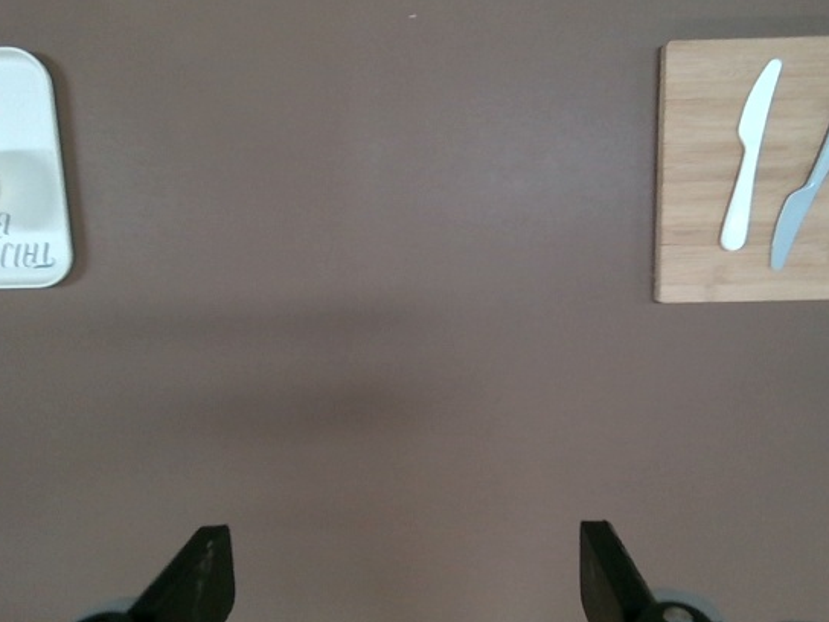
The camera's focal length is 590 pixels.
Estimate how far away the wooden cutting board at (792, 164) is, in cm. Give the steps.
Actual size ≈ 23.8 cm
Edge pixels: (792, 38), (792, 299)
Size in pixels = 299 - 38 = 261 px
Depth = focal length * actual size / size in pixels = 590 * 23.8 / 261 = 53.8 cm
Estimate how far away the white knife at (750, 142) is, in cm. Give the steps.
Actual size ≈ 16.6 cm
Edge pixels: (728, 248), (766, 66)
Size in pixels = sqrt((766 - 728)^2 + (248 - 66)^2) = 186 px
Depth = focal length * actual size / size in pixels = 590 * 16.6 / 186 = 52.7 cm
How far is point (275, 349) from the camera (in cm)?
58.6
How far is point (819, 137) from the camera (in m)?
0.538
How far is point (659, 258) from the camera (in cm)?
56.0
